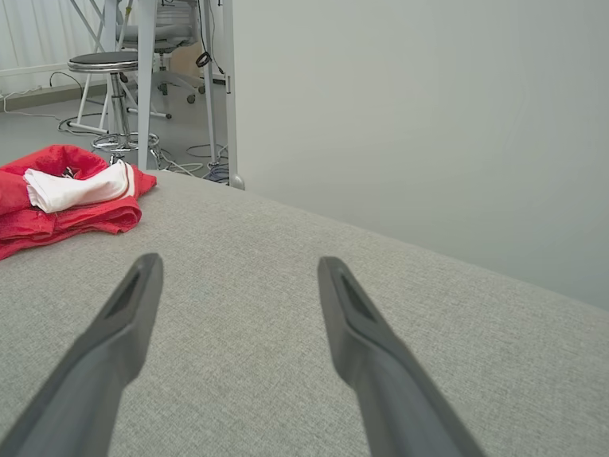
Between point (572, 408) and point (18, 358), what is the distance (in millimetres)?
354

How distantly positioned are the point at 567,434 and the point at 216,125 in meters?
2.143

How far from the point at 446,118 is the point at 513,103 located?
0.079 metres

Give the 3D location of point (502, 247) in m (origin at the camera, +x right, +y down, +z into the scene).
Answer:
(0.268, 0.026, 0.595)

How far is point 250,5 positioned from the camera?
69.1cm

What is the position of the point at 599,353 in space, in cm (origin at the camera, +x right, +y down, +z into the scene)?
(19.8, 8.6, 30.1)

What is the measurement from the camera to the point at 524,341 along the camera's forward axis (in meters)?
0.302

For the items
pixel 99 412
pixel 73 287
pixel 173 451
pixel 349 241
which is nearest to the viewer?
pixel 99 412

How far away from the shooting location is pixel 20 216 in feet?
1.126

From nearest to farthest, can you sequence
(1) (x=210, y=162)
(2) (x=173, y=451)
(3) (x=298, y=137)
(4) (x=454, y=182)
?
(2) (x=173, y=451)
(4) (x=454, y=182)
(3) (x=298, y=137)
(1) (x=210, y=162)

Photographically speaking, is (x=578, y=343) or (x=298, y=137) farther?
(x=298, y=137)

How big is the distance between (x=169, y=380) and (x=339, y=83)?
0.545 meters

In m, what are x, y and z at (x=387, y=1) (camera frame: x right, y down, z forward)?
(0.111, -0.310, 0.560)

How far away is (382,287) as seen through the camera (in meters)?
0.341

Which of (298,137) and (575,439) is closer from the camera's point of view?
(575,439)

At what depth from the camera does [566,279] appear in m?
0.564

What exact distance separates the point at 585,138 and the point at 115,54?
1.473m

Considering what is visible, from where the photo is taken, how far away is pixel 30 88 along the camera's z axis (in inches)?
99.63

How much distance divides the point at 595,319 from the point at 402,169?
348 mm

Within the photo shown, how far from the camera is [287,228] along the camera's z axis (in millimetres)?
424

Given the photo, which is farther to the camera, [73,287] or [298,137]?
[298,137]

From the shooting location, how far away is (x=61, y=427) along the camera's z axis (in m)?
0.054

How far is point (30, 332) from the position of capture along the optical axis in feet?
0.856
